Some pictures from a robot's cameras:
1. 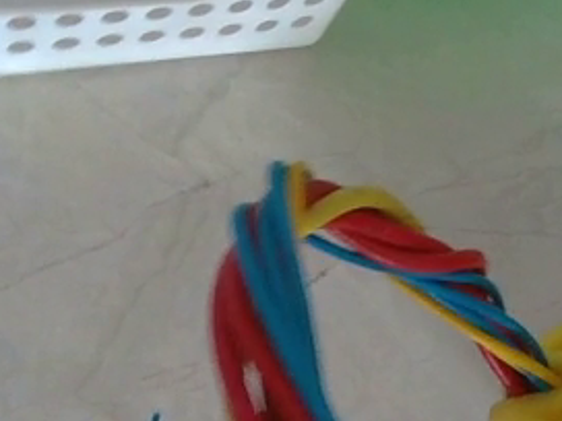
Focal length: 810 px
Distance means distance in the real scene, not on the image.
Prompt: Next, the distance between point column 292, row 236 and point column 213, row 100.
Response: 23.1 centimeters

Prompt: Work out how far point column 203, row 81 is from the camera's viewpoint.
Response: 31.9 centimeters

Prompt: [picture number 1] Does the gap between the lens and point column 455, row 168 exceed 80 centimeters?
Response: no

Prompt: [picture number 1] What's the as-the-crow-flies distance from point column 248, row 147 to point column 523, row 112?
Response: 13.2 centimeters

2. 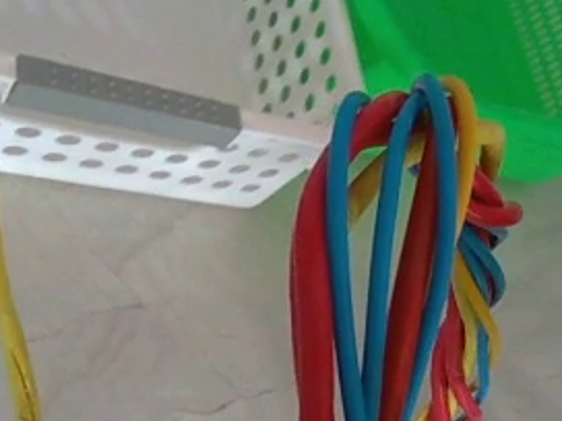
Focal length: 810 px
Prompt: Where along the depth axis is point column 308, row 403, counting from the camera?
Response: 6.8 centimeters

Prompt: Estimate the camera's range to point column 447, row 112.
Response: 8.2 centimeters

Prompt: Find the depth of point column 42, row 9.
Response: 37.7 centimeters

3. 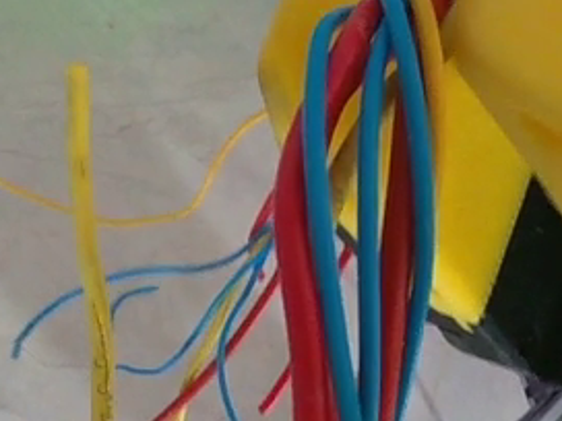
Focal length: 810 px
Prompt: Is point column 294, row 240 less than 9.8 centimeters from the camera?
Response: yes

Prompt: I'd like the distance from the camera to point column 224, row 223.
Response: 43.0 centimeters

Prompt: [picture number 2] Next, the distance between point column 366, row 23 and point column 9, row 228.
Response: 17.3 centimeters

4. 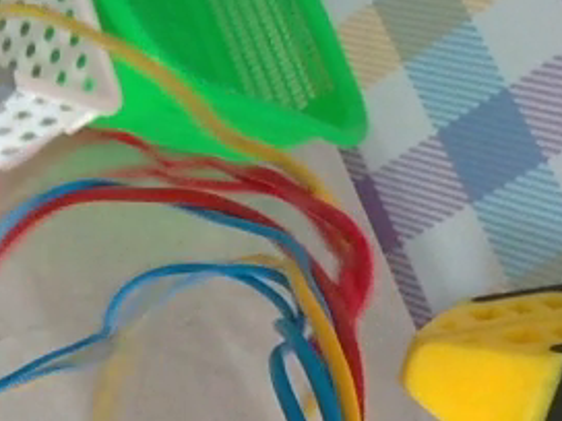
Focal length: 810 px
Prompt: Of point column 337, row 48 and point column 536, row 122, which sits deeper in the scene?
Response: point column 536, row 122

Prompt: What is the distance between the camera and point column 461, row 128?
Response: 83.5 centimeters

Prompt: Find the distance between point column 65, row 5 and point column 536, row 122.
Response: 50.5 centimeters

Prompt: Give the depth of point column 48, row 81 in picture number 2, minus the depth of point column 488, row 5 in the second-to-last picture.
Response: 18.3 centimeters

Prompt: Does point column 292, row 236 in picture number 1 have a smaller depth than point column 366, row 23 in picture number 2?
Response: yes

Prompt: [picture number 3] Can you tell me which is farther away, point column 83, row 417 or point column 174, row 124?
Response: point column 174, row 124

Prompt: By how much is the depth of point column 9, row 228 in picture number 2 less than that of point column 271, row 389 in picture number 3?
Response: 8.1 centimeters

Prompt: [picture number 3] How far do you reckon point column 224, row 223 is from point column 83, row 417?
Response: 13.7 centimeters

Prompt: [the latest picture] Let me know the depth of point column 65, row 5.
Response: 44.3 centimeters

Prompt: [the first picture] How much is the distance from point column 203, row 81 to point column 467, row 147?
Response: 11.5 centimeters

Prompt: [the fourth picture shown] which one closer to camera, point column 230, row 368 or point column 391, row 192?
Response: point column 230, row 368

